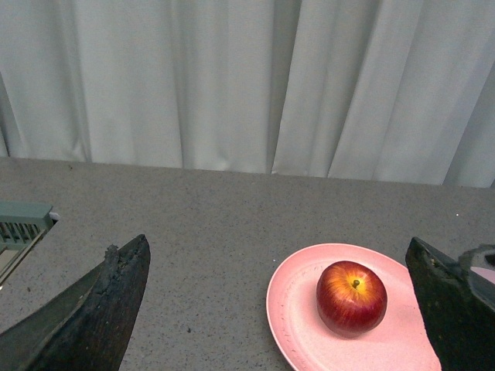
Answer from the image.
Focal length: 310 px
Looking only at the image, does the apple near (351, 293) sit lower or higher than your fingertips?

lower

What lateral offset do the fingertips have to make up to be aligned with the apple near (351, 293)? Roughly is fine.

11 cm to the right

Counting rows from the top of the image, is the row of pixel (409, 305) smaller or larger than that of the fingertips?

larger

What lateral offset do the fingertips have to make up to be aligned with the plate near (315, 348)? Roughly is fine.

7 cm to the right

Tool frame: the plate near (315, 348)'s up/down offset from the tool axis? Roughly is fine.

27 cm down

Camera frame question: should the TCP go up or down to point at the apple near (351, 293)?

down

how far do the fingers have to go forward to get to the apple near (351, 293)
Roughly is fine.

16 cm

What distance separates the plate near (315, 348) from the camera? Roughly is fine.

36 cm

